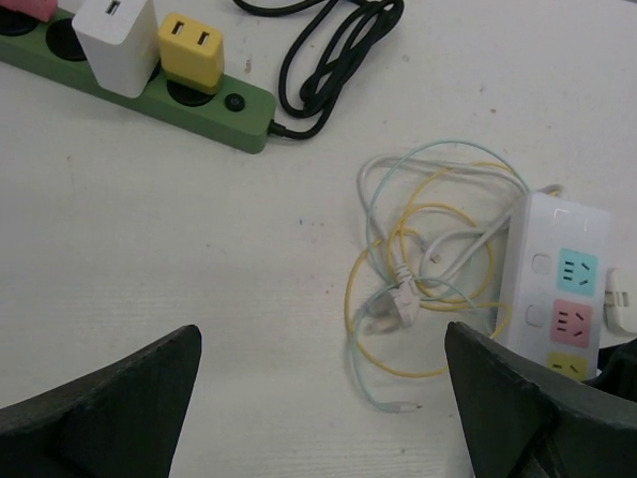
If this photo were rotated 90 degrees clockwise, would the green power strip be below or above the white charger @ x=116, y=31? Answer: below
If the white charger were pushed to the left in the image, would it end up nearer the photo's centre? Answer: no
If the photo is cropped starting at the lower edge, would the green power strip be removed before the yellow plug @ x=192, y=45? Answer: yes
